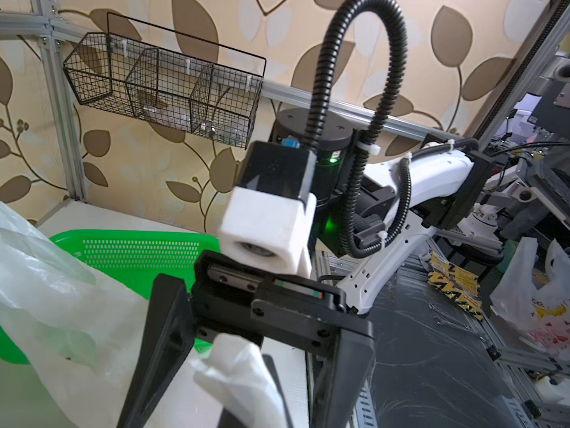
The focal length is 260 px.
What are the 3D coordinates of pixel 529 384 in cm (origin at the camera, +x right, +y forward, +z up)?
(58.8, 69.5, -39.0)

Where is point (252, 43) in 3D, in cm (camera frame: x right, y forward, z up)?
(-7.5, 57.6, 34.9)

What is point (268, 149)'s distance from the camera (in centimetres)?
11.0

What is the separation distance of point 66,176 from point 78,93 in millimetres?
343

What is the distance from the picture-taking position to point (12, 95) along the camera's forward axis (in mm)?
493

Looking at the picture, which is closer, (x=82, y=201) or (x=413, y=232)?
(x=413, y=232)

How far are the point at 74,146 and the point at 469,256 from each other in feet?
5.171

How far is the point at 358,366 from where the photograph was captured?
13.4 cm

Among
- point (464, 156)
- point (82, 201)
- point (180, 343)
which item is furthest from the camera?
point (82, 201)

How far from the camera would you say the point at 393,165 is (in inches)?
13.10

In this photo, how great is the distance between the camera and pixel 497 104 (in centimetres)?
63.4

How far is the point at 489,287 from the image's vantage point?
1122 millimetres

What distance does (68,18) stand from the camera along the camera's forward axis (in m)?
0.534

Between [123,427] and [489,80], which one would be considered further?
[489,80]

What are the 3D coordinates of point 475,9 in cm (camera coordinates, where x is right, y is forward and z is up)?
(36.4, 56.2, 37.1)

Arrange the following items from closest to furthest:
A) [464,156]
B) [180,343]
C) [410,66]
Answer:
[180,343]
[464,156]
[410,66]

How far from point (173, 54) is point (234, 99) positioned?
15.9cm

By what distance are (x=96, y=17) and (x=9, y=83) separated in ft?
0.733

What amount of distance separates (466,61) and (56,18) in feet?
2.911

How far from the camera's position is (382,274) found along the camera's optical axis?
1.588 ft

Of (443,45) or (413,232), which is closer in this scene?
(413,232)

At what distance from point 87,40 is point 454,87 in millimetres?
820

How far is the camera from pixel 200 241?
60.4 cm
